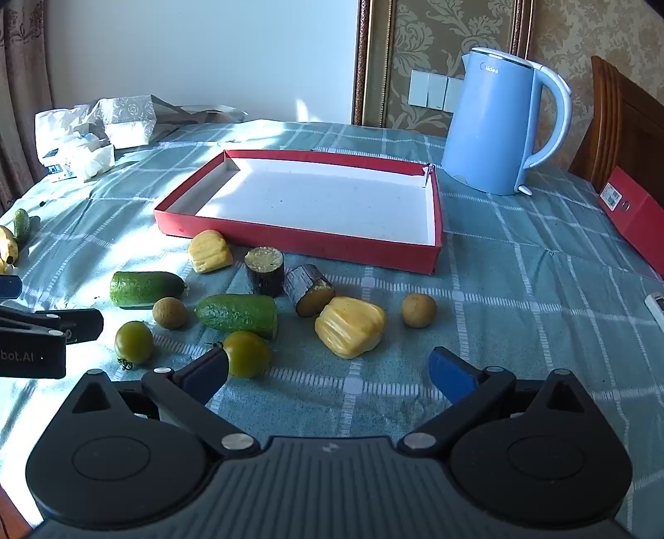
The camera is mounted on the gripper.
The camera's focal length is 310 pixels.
Which one's further back, pixel [255, 161] or pixel [448, 87]?
(a) pixel [448, 87]
(b) pixel [255, 161]
=> a
If you measured straight from pixel [448, 87] to pixel [157, 95] with a ruler, what would you get?
(a) 41.6 cm
(b) 84.6 cm
=> b
Compute the depth of pixel [546, 236] in camera coordinates.
(a) 9.6 cm
(b) 36.3 cm
(c) 18.7 cm
=> b
Depth reading at pixel [548, 85]?
(a) 30.5 cm
(b) 43.8 cm
=> a
Estimate the distance from the camera to pixel [498, 285].
(a) 3.2 cm
(b) 29.0 cm
(c) 13.8 cm
(d) 6.6 cm
=> b
At what distance from the camera does pixel [211, 25] appear?
(a) 132.0 cm
(b) 40.1 cm
(c) 88.8 cm
(d) 59.7 cm
=> d
Find the depth of pixel [157, 95].
(a) 119.9 cm
(b) 47.0 cm
(c) 75.0 cm
=> c
